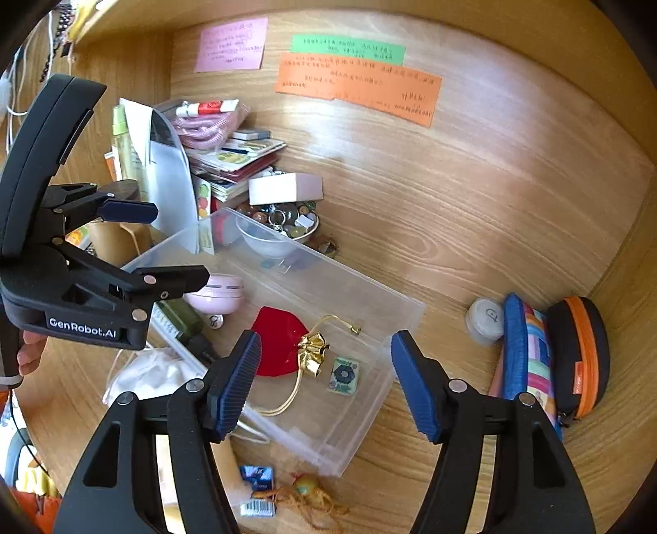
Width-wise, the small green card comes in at 3 cm.
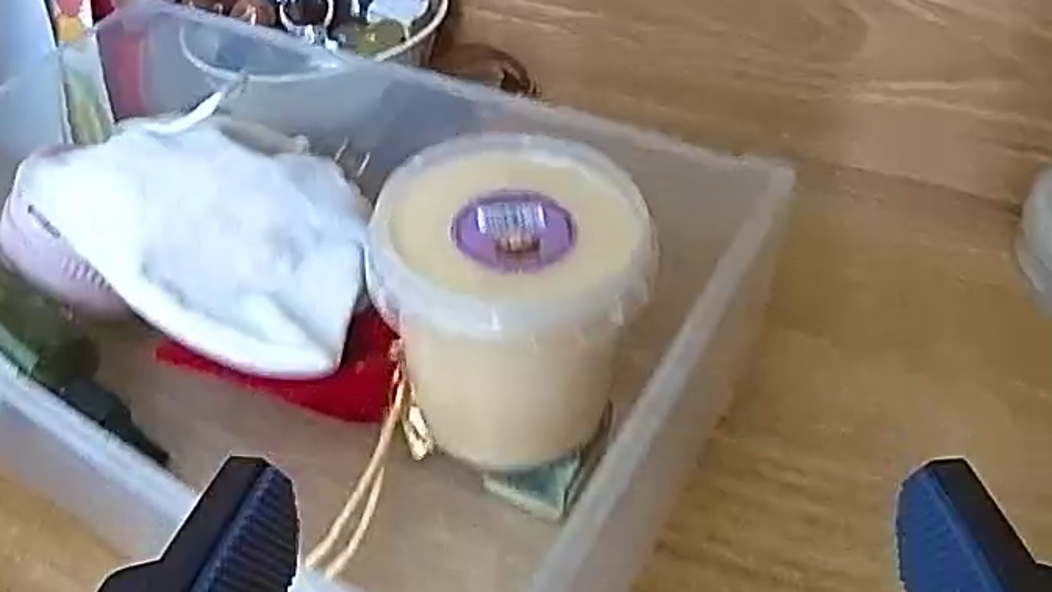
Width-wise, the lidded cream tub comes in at 6 cm.
